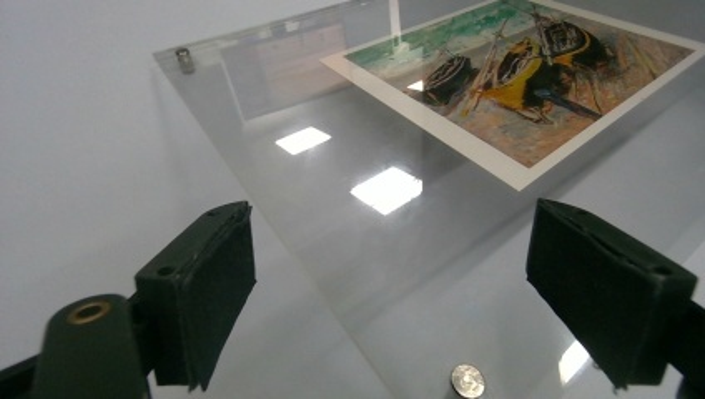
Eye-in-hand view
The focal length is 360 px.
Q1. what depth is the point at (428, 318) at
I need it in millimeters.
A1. 155 mm

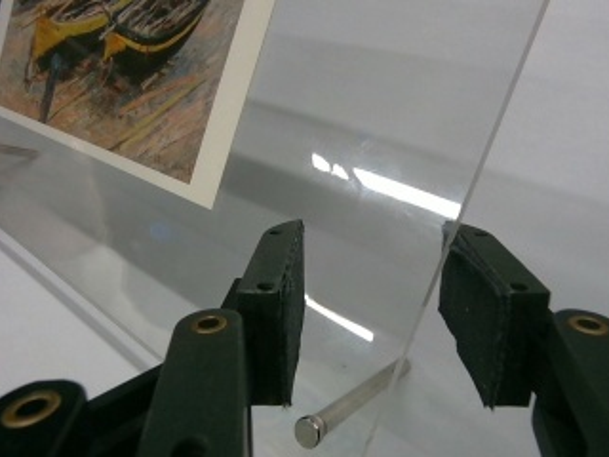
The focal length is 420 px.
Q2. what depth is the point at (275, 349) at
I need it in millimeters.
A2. 77 mm

